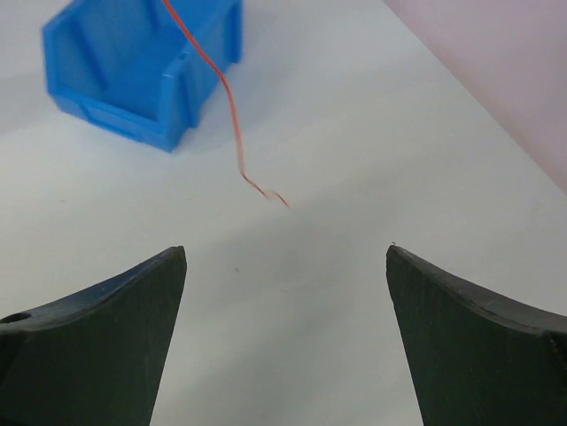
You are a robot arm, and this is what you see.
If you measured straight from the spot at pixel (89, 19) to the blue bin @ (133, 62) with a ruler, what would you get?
About 9.6cm apart.
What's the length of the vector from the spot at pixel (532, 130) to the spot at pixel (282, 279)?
Straight line: 42.8cm.
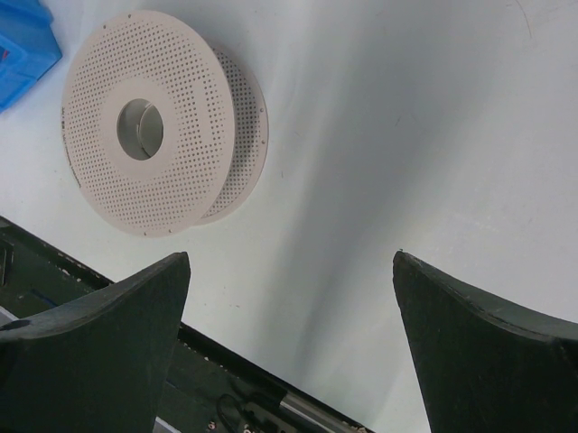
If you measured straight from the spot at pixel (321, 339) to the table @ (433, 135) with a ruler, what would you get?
About 22.0cm apart.
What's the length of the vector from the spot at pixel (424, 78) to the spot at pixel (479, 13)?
Straight line: 5.7cm.
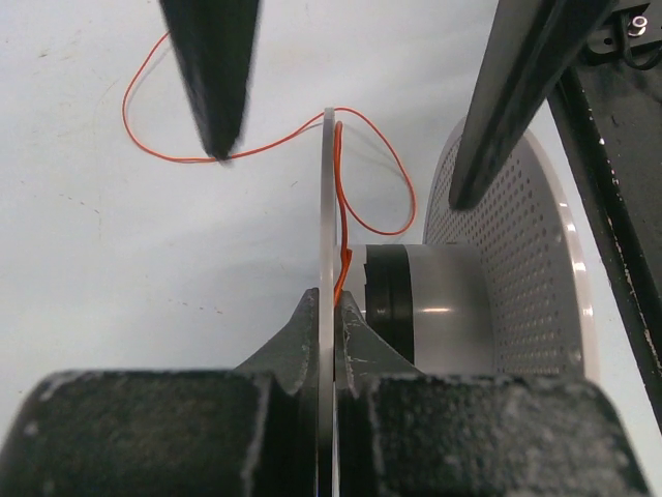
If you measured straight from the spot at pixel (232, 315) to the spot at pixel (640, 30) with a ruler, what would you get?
About 38.2cm apart.
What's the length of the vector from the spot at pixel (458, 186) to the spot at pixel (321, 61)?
Straight line: 31.0cm.
